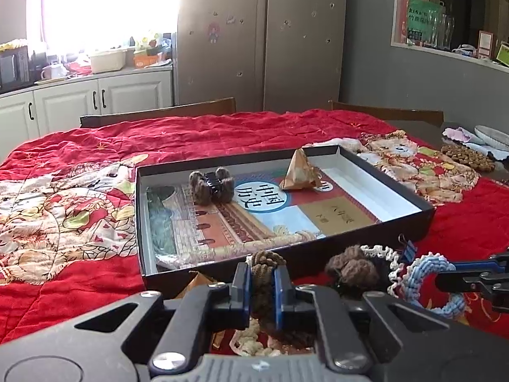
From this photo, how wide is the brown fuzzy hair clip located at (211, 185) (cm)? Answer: Just about 5.5cm.
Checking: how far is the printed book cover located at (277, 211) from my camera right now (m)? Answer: I'd say 0.381m.
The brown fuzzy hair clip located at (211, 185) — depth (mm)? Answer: Roughly 372mm.
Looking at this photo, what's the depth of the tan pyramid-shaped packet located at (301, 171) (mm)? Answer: 415mm or so.
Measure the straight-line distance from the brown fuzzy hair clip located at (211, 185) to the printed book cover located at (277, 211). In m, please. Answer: It's about 0.085m.
